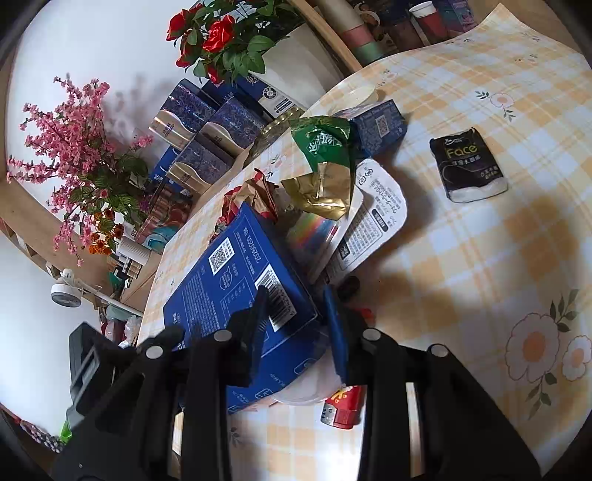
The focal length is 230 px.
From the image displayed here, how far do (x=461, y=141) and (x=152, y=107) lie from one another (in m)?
1.02

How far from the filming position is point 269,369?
10.8cm

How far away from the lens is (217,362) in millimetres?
62

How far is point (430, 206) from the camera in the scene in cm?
15.3

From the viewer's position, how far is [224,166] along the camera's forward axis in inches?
27.84

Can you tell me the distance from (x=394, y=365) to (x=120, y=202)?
1.22 metres

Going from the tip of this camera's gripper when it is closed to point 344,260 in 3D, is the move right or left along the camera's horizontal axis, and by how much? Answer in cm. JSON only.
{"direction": "right", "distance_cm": 3.1}

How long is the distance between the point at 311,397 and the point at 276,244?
0.339ft

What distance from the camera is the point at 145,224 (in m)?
0.68

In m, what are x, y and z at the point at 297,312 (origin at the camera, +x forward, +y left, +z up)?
(0.108, -0.001, -0.037)

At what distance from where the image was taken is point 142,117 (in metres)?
0.71

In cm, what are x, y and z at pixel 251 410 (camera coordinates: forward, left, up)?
(15.8, 4.0, -15.5)

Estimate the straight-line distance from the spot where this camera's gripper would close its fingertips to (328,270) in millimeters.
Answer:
40

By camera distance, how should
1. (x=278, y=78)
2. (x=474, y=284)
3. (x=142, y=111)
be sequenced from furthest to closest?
(x=142, y=111), (x=278, y=78), (x=474, y=284)

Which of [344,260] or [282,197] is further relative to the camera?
[282,197]

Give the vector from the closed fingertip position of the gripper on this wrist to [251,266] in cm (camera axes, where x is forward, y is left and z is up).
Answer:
(1.4, 3.0, 1.8)

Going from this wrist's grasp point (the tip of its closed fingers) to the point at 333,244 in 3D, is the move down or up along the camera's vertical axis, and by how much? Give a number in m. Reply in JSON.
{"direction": "up", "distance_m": 0.031}

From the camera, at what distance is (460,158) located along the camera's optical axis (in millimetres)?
131

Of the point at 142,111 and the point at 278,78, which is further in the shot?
the point at 142,111

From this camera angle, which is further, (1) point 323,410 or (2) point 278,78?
(2) point 278,78

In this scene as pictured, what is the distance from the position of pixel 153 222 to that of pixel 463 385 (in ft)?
2.79

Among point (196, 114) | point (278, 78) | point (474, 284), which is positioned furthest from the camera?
point (196, 114)

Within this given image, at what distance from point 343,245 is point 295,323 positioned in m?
0.07

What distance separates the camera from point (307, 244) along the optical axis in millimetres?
180

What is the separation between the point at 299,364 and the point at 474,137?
0.20 m

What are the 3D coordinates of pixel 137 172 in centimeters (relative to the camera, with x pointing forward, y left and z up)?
(88.1, 77.7, 31.7)

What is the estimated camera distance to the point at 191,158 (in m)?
0.67
